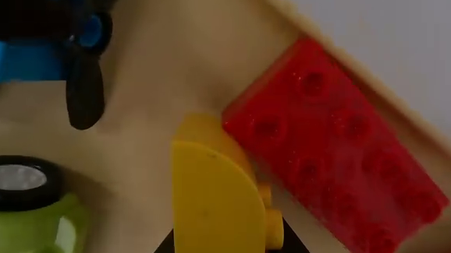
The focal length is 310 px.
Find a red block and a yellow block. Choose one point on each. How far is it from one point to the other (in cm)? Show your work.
Red block: pixel (339, 154), depth ≈ 9.1 cm
Yellow block: pixel (220, 224), depth ≈ 6.7 cm
Offset across the image ≈ 3.7 cm
Depth offset = 9.1 - 6.7 = 2.4 cm
Straight-line distance = √(offset across the image² + depth offset²) = √(3.7² + 2.4²) = 4.4 cm
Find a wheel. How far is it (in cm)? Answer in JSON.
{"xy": [17, 200], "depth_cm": 9.1}
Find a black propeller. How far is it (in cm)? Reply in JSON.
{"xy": [90, 37], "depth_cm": 8.2}
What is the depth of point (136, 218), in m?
0.111
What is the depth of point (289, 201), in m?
0.108
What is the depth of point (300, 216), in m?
0.110
